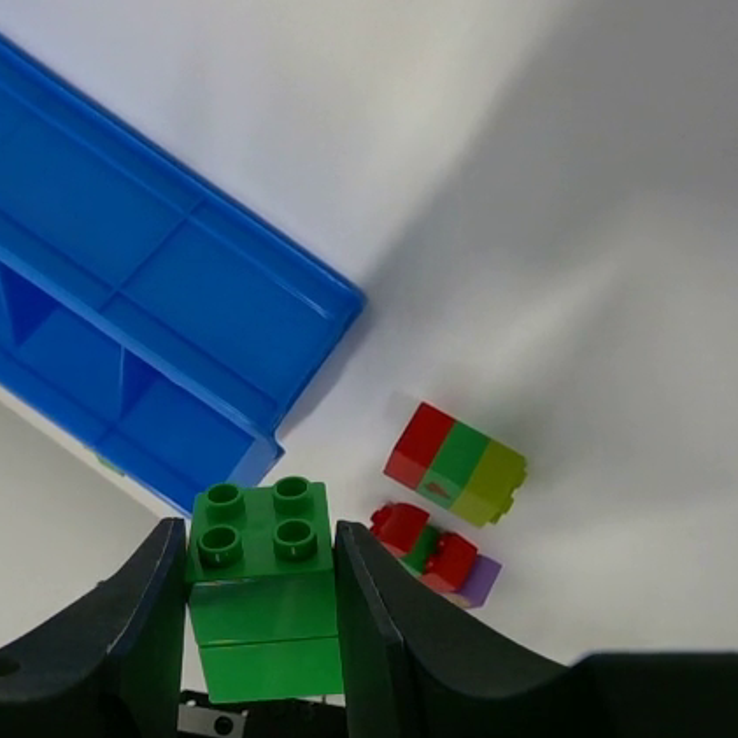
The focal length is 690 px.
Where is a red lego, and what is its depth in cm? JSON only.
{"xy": [423, 439], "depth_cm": 34.0}
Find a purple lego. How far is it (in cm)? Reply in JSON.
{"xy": [481, 581], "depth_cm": 44.2}
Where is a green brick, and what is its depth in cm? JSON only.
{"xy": [270, 668], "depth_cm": 15.6}
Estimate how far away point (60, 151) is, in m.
0.29
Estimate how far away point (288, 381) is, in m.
0.28
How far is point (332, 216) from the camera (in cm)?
27.8
